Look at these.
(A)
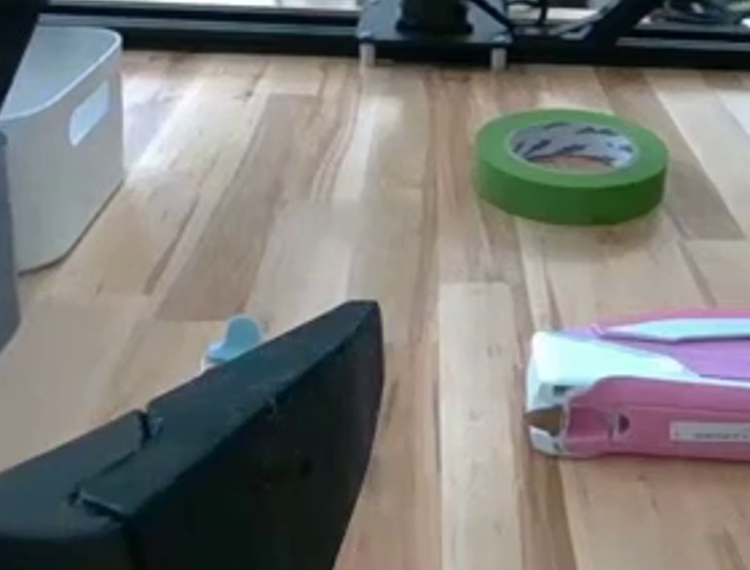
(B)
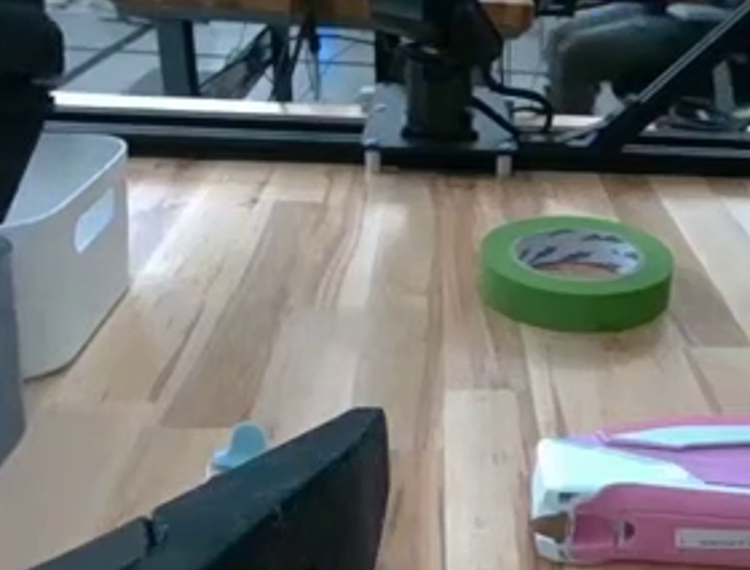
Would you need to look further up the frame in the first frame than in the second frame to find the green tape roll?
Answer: yes
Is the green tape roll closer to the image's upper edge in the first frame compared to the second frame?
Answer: yes
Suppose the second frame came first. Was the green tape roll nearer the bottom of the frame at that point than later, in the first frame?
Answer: yes
